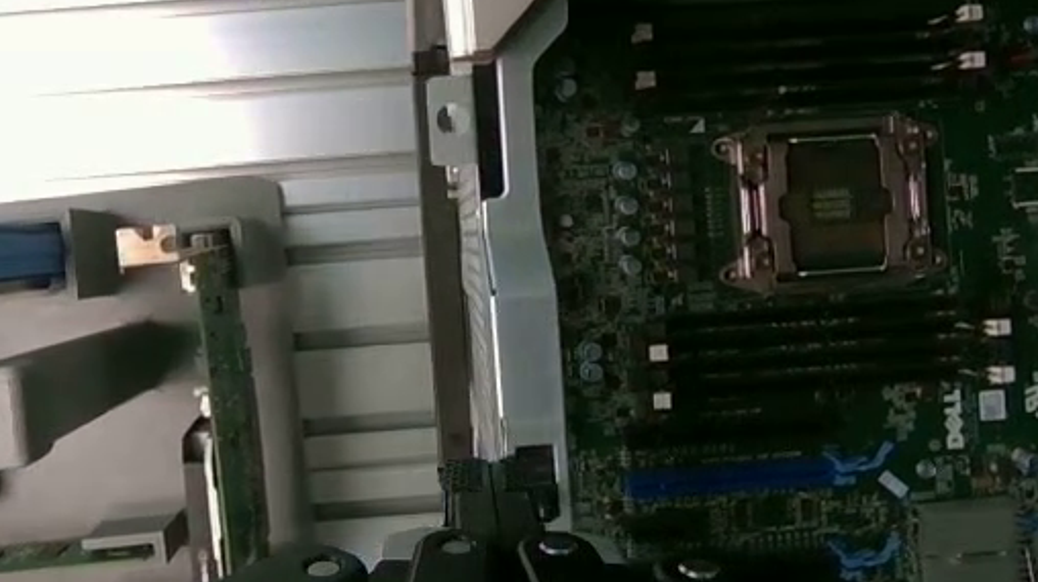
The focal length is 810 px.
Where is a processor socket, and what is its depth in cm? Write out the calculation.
Location: (830, 192)
Endpoints: (740, 210), (927, 197)
Apparent size = sqrt((927 - 740)^2 + (210 - 197)^2) = 187 px
Actual size ≈ 8.5 cm
Distance = focal length * actual size / apparent size = 810 * 8.5 / 187 = 36.8 cm
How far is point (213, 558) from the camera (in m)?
0.29
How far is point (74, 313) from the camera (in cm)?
36.4
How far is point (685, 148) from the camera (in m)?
0.35
